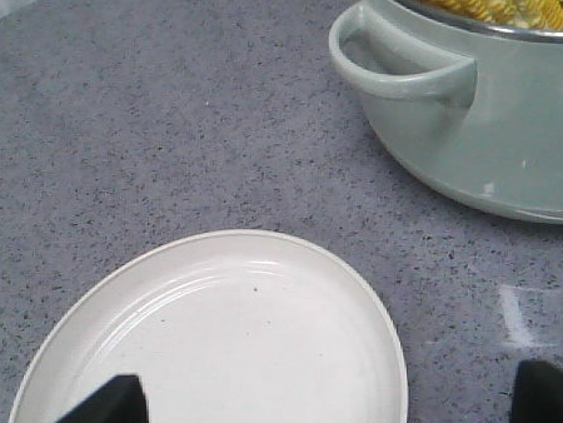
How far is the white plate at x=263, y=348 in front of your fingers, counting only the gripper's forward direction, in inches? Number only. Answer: 7.3
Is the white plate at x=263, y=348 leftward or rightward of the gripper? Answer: left
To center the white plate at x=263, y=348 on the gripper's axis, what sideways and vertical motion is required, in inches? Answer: left by 1.3; down by 3.8
